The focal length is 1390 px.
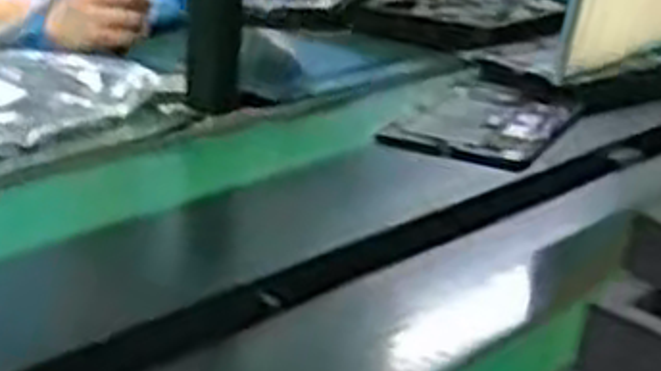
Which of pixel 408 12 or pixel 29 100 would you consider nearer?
pixel 29 100

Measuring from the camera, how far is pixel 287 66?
5.901ft

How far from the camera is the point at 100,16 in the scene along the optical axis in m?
1.50

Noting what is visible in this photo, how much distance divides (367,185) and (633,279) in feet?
2.25

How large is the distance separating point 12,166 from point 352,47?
66.4 cm

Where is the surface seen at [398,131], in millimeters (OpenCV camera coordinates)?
(70, -55, 1440)

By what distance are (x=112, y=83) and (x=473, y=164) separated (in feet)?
1.22

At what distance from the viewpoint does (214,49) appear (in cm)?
136.6

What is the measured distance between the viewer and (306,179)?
4.623 ft

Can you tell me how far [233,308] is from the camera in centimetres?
102.3

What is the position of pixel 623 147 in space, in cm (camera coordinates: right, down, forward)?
(30.3, -4.0, 142.9)

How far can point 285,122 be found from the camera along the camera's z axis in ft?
4.72

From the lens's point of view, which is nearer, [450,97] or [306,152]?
[306,152]

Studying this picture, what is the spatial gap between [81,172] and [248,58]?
1.729ft

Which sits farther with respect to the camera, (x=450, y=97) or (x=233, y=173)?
(x=450, y=97)

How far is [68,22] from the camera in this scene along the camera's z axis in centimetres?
151.2

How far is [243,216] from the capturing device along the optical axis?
1420mm

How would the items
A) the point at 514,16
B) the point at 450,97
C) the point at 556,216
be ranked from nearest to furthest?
the point at 556,216
the point at 450,97
the point at 514,16

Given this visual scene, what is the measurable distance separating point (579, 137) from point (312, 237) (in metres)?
0.30

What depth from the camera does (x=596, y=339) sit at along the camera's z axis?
0.71 meters

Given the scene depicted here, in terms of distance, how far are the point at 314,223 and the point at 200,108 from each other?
0.524 feet

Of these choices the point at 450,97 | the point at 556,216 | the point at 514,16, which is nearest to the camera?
the point at 556,216

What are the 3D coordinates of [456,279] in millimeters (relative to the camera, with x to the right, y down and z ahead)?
(119, 89, 1307)
